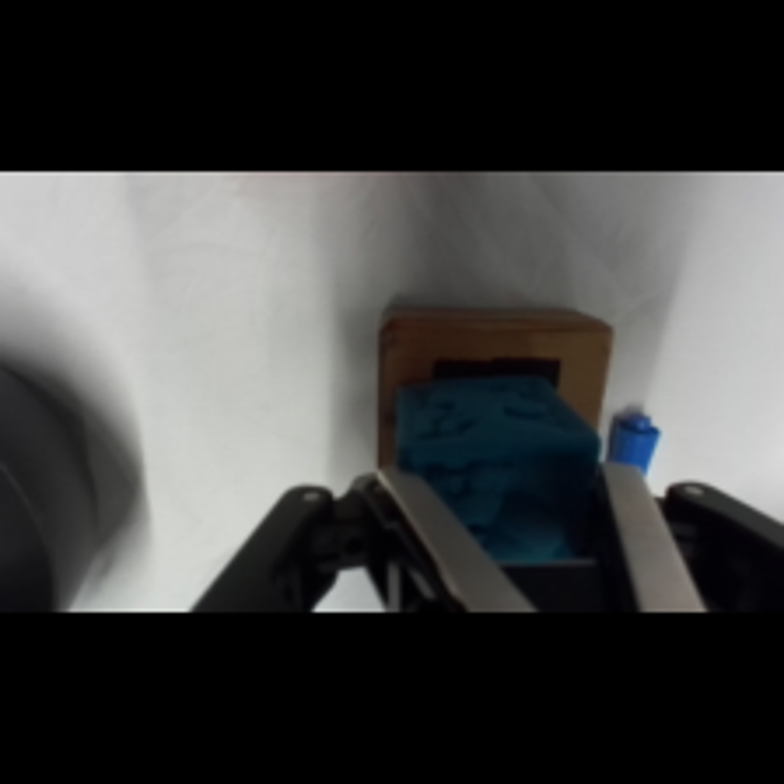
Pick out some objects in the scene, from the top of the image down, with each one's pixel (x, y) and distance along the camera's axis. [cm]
1. brown wooden box: [411, 341]; 15.2 cm
2. blue marker: [635, 439]; 19.4 cm
3. black round object: [47, 523]; 15.8 cm

